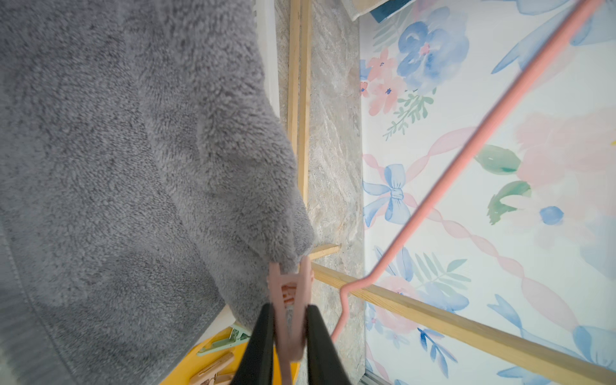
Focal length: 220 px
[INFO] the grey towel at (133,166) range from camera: 5 in
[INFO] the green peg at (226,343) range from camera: 12 in
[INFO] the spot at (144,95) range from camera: 5 in
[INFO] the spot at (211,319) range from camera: 7 in
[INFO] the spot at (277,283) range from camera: 4 in
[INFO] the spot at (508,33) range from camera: 15 in
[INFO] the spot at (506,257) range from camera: 17 in
